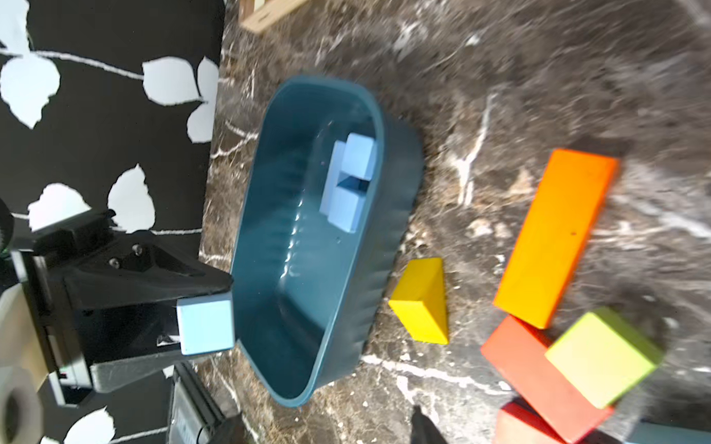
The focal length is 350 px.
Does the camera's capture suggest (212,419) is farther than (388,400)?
Yes

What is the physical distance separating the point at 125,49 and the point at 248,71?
0.705 feet

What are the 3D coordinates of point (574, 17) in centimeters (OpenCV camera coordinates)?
(12.2, -10.8, 21.3)

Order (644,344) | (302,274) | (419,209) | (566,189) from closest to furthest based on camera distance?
(644,344) → (566,189) → (419,209) → (302,274)

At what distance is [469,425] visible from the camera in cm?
23.7

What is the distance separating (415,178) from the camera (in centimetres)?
25.9

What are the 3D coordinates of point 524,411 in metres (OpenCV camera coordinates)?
(0.096, 0.103, 0.208)

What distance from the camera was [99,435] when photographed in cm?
57.3

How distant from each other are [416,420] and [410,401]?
20.1cm

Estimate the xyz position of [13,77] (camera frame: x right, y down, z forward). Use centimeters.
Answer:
(-47.3, -18.6, 43.4)

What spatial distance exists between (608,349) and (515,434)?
0.073 meters

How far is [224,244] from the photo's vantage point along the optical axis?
1.710 ft

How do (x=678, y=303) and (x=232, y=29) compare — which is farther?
(x=232, y=29)

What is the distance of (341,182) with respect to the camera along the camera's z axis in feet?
0.995

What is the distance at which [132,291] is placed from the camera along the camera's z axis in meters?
0.174

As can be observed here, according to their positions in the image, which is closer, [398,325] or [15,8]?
[398,325]

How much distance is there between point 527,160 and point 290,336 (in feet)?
0.868

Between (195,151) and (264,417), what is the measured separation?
44.3cm

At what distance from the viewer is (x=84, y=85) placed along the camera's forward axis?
490mm

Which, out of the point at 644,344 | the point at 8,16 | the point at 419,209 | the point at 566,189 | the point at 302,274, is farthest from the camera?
the point at 8,16

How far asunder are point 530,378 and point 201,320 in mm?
187

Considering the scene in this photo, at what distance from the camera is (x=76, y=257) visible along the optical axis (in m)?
0.174

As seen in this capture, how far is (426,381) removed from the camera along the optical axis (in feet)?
0.856
